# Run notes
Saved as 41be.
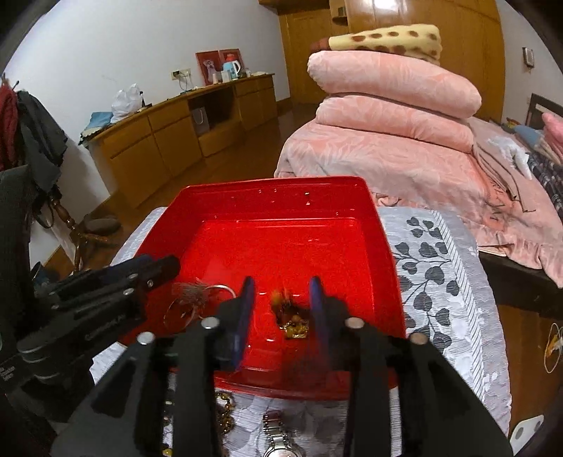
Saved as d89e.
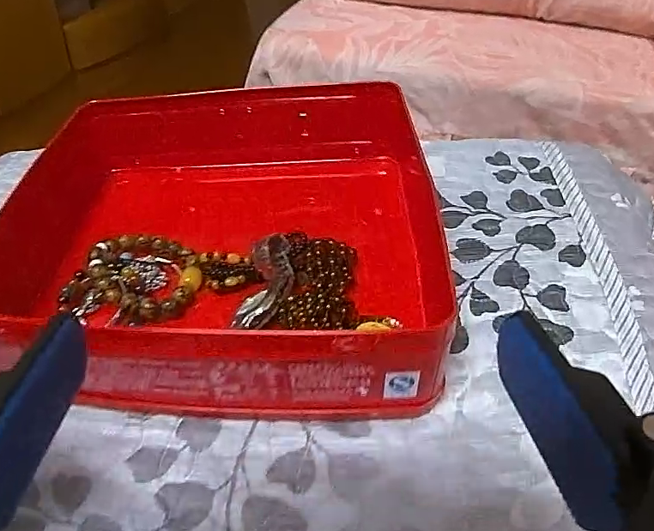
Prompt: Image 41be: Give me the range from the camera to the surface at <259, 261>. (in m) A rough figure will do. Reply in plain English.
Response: Seen from the camera, the surface at <259, 261> lies at a depth of 0.26 m.

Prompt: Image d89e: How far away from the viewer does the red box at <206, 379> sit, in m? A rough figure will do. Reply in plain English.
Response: The distance from the camera to the red box at <206, 379> is 0.22 m.

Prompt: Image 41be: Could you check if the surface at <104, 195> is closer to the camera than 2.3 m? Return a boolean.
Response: True

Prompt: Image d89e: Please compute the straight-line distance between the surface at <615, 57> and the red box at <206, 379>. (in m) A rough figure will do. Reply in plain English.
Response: The surface at <615, 57> and the red box at <206, 379> sit about 0.78 m from each other.

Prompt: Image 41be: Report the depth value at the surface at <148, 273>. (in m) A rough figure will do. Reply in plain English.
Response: The surface at <148, 273> sits 0.13 m from the camera.

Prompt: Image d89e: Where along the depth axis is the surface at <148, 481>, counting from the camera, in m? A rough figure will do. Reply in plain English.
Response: The z-distance from the camera to the surface at <148, 481> is 0.22 m.

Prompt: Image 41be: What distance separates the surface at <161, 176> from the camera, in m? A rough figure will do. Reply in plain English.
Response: The estimated depth of the surface at <161, 176> from the camera is 1.41 m.

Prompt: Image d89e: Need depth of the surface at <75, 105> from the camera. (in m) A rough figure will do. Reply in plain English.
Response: The surface at <75, 105> appears at a camera distance of 1.56 m.

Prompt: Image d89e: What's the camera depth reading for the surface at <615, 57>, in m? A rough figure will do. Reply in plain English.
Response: Along the camera's viewing axis, the surface at <615, 57> is 0.69 m out.

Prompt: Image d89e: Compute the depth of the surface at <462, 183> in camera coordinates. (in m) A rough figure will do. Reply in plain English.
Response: The distance from the camera to the surface at <462, 183> is 0.38 m.

